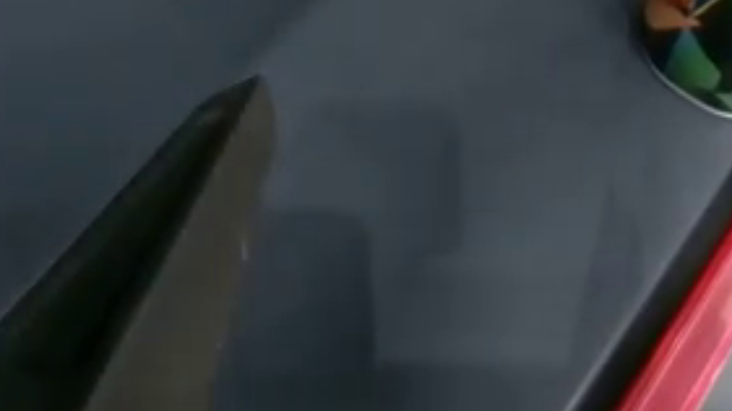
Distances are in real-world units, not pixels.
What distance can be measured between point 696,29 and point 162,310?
0.591 ft

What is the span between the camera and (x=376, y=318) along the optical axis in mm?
232

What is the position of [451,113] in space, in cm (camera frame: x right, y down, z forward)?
(2.6, -2.7, 25.4)

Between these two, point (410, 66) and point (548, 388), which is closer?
point (548, 388)

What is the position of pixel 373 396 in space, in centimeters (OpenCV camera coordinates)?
(0.3, 4.9, 22.4)

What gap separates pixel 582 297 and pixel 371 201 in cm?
6.5

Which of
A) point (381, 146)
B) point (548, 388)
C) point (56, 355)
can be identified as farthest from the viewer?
point (381, 146)

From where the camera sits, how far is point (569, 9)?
0.265 meters

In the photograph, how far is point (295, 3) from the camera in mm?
276

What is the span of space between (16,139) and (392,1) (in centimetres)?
11.5

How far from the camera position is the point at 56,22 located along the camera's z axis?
0.925 ft

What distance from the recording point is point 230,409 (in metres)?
0.228

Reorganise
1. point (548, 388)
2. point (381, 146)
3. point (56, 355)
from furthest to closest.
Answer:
point (381, 146) → point (548, 388) → point (56, 355)

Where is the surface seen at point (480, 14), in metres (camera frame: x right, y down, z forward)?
(0.036, -0.061, 0.267)

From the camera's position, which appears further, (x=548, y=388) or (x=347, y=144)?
(x=347, y=144)

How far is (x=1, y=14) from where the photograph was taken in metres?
0.285

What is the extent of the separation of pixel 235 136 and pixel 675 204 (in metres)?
0.158

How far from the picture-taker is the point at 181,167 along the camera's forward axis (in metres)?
0.109

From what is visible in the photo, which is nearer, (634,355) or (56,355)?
(56,355)

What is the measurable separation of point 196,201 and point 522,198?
5.94 inches

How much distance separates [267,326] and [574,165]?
95 millimetres

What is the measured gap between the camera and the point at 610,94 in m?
0.250

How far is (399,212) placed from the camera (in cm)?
24.3
